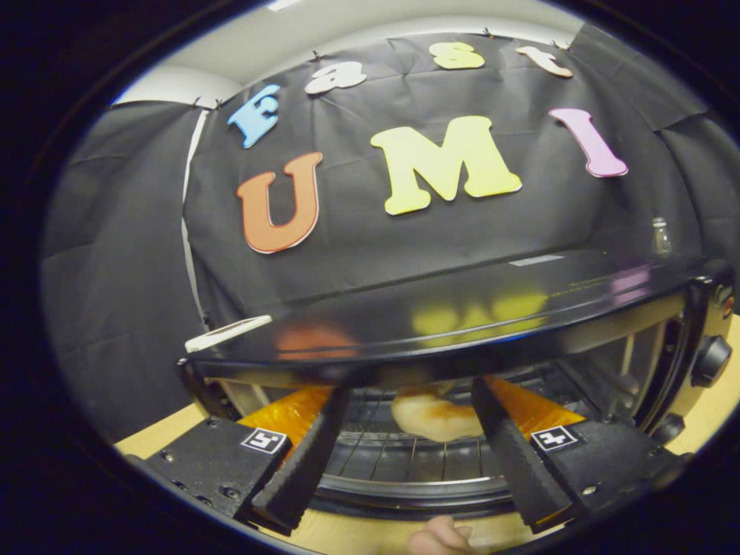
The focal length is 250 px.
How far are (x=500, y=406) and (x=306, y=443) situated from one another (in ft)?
0.309

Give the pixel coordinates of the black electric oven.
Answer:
[466, 312]

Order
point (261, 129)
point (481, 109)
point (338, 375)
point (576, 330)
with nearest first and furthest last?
1. point (576, 330)
2. point (338, 375)
3. point (481, 109)
4. point (261, 129)

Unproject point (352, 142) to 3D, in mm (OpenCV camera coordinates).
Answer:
(-65, -440, 622)

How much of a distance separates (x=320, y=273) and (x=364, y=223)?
184mm

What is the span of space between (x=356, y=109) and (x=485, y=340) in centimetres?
83.7

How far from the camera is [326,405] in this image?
0.369 ft

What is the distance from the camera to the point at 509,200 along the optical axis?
515mm

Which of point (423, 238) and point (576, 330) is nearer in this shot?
point (576, 330)

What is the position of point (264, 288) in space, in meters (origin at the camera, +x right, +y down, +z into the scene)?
(-0.321, 0.036, 0.700)

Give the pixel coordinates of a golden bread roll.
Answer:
(434,417)

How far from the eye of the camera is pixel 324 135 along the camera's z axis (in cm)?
64.3

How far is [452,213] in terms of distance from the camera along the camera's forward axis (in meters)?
0.557

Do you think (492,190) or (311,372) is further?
(492,190)

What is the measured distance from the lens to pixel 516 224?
51.2cm

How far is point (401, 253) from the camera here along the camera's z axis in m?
0.592

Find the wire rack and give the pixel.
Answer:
(405, 459)

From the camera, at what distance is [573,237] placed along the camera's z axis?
461mm

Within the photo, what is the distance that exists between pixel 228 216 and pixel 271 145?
1.028 feet

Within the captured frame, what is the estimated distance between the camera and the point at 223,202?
744 millimetres
